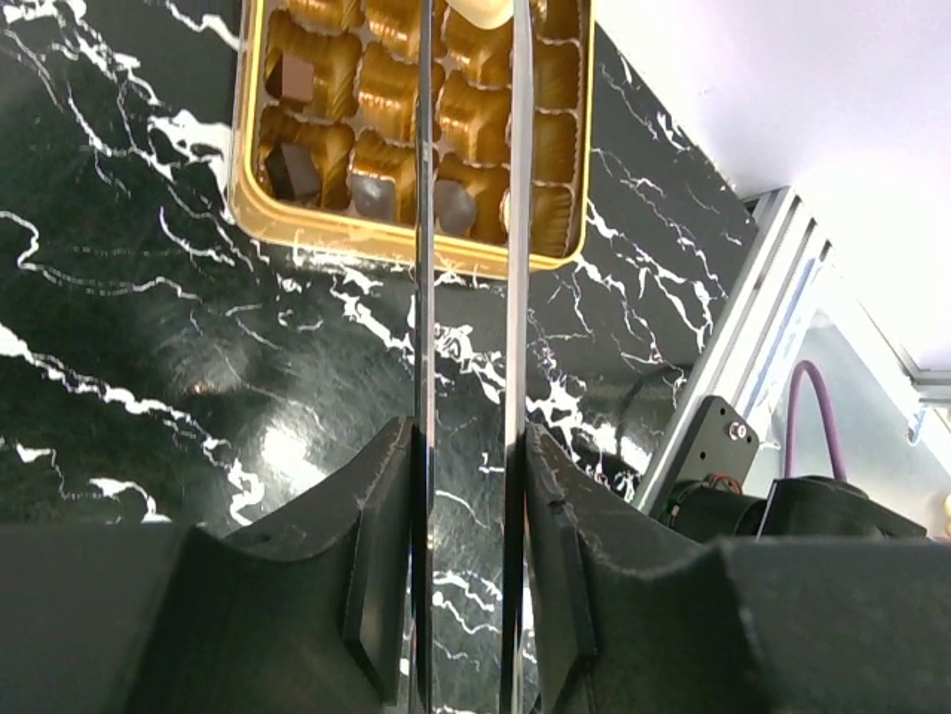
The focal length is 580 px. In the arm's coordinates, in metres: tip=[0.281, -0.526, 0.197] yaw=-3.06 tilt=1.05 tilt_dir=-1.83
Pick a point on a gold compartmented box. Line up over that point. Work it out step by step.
Gold compartmented box: at (329, 73)
Where the gripper would land: (301, 423)
Offset right in the image ≈ -0.003 m
Offset up in the image ≈ 0.173 m
Image right, in the arm's axes = (cos(yaw), sin(yaw)) = (cos(-3.06), sin(-3.06)) = (-0.997, -0.082)
Image up, in the arm's axes = (-sin(yaw), cos(yaw)) = (0.082, -0.997)
Move = offset right × image right + offset up × image up = -0.003 × (-0.997, -0.082) + 0.173 × (0.082, -0.997) = (0.017, -0.172) m
Target = tip + move = (0.281, -0.526) + (0.017, -0.172) = (0.298, -0.698) m
Distance to move = √(0.017² + (-0.172)²) = 0.173 m
Lined up before the move (within 0.02 m)? 0.173 ≥ 0.02, so no
